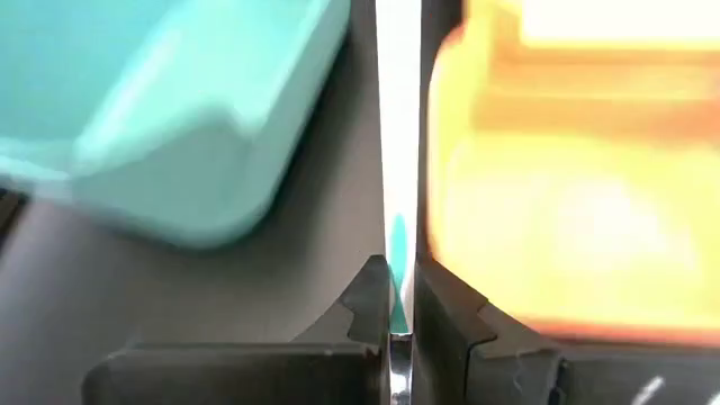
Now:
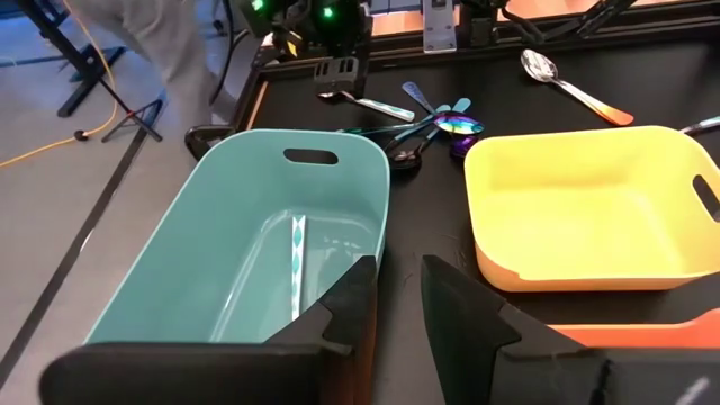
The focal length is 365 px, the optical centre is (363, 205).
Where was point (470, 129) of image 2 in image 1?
out of view
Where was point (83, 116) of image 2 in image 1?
out of view
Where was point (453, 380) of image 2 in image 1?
on the gripper
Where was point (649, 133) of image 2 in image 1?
out of view
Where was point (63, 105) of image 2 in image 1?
out of view
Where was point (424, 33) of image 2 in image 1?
out of view
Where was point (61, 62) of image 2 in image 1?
out of view
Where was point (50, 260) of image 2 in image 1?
out of view
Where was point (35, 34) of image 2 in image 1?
out of view
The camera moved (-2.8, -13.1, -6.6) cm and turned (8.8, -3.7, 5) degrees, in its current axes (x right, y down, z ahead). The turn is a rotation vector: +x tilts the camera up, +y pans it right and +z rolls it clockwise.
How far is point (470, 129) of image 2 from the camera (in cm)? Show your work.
In image 1: out of view, so can't triangulate
Depth ≈ 46.4 cm
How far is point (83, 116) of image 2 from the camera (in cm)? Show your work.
In image 1: out of view, so can't triangulate
Depth ≈ 223.1 cm
